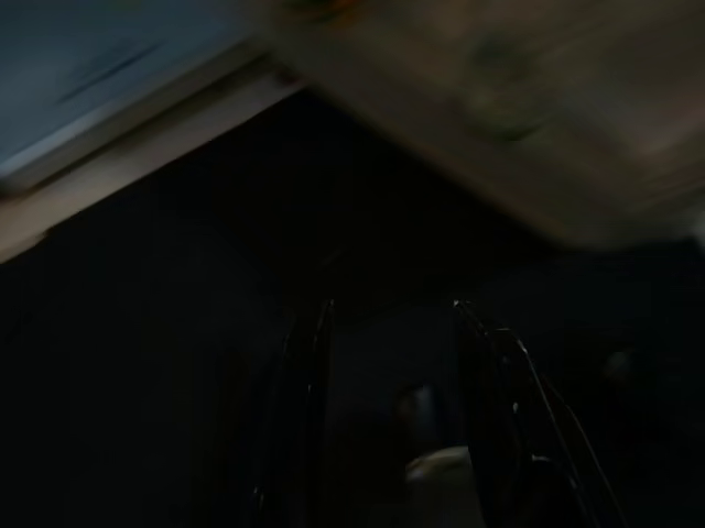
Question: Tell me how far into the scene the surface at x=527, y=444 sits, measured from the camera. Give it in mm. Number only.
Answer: 68

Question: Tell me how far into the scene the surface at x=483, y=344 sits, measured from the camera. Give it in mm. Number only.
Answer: 86

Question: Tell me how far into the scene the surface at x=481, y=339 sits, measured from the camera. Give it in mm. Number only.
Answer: 87

